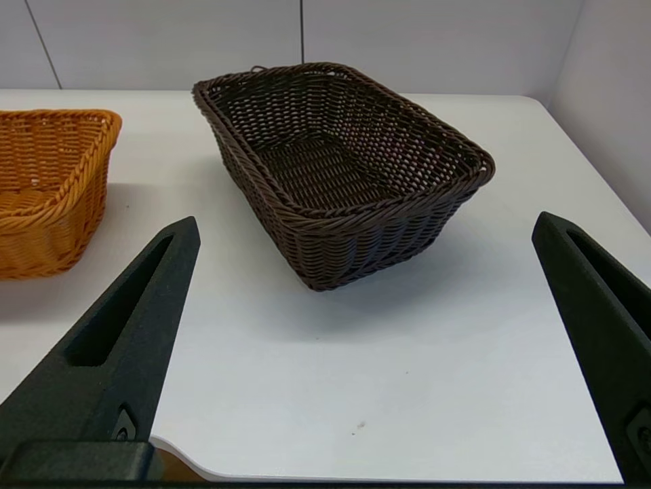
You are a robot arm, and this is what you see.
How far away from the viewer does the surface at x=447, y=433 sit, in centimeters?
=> Roughly 30.3 cm.
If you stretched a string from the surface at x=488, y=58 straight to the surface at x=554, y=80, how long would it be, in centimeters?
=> Roughly 12.3 cm.
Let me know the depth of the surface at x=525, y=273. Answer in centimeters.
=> Roughly 43.4 cm.
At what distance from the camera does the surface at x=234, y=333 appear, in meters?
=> Roughly 0.360 m.
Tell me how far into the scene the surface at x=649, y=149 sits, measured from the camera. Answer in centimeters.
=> Roughly 53.4 cm.
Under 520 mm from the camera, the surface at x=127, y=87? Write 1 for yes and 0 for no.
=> 0
